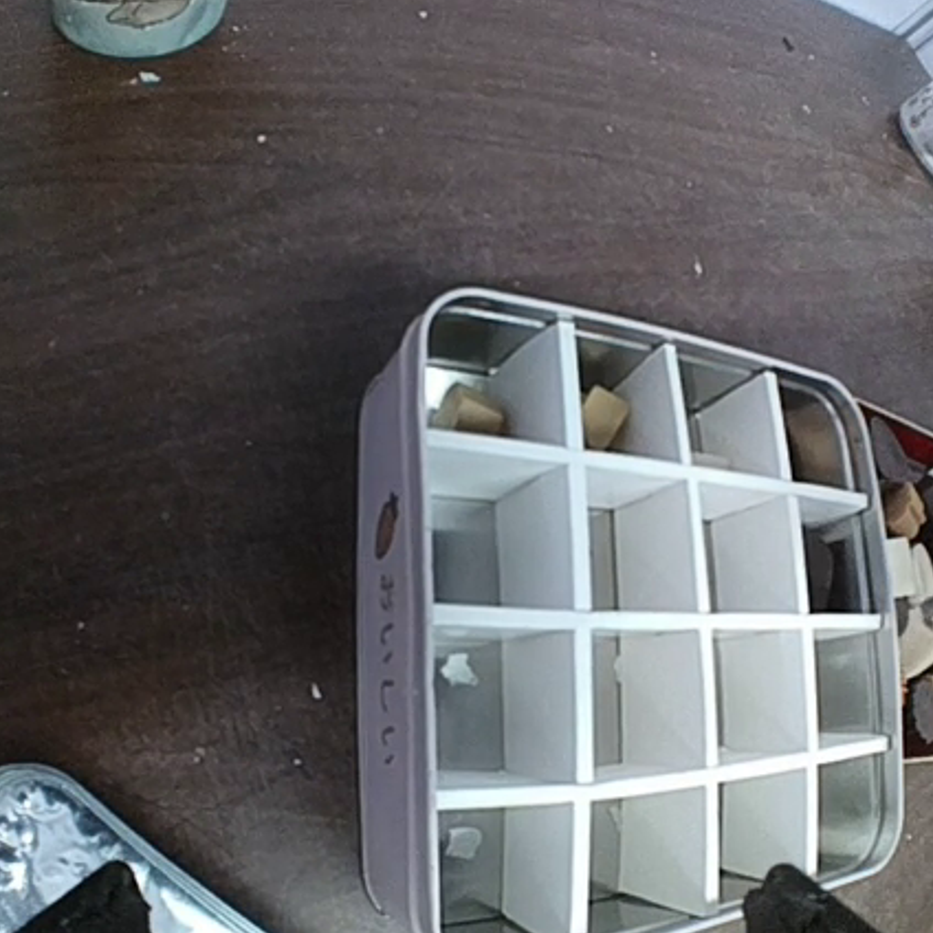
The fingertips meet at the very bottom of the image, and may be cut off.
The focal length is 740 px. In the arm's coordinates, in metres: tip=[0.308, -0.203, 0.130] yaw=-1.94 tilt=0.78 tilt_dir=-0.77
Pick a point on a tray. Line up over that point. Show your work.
Tray: pixel (615, 718)
Spot straight below the gripper: (298, 820)
Error right in the picture ≈ 0.105 m
Error up in the picture ≈ 0.031 m
Picture right, in the arm's axes = (cos(yaw), sin(yaw)) = (cos(-1.94), sin(-1.94)) = (-0.361, -0.933)
Picture up, in the arm's axes = (-sin(yaw), cos(yaw)) = (0.933, -0.361)
Move = error right × picture right + error up × picture up = 0.105 × (-0.361, -0.933) + 0.031 × (0.933, -0.361) = (-0.009, -0.109) m
Goal = tip + move = (0.308, -0.203) + (-0.009, -0.109) = (0.299, -0.312) m
Length of the move = √((-0.009)² + (-0.109)²) = 0.109 m
Lined up already (within 0.02 m)? 0.109 ≥ 0.02, so no
